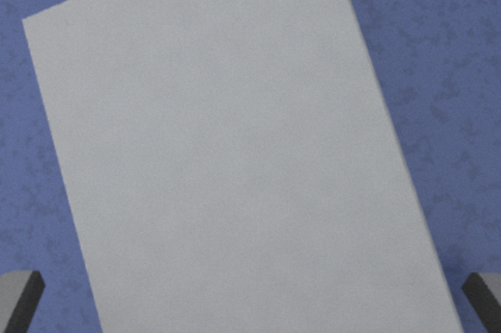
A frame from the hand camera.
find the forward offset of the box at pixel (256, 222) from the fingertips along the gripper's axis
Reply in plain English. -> 0.5 cm in the pointing direction.
